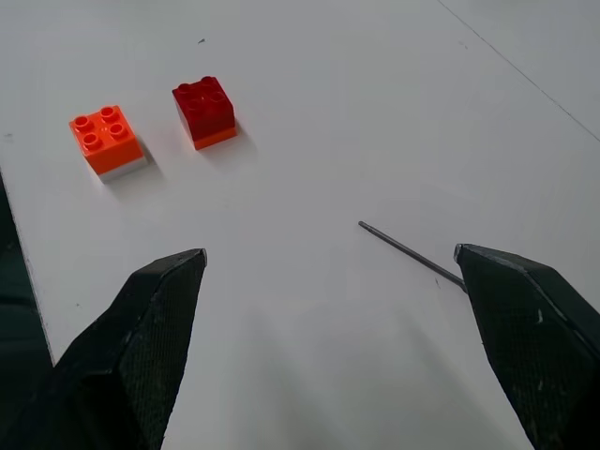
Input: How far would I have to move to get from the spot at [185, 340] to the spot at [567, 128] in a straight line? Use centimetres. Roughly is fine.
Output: 32 centimetres
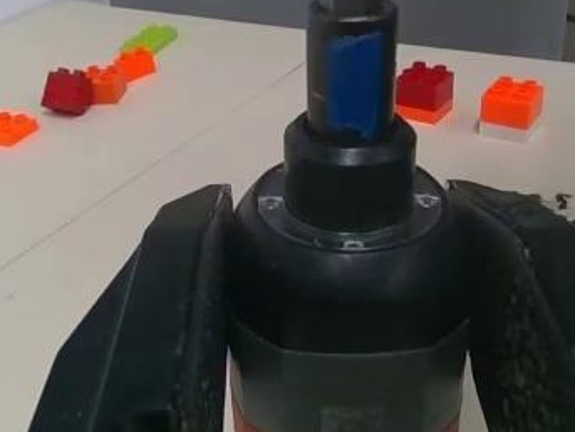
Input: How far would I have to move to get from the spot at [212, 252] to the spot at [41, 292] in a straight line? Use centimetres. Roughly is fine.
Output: 26 centimetres
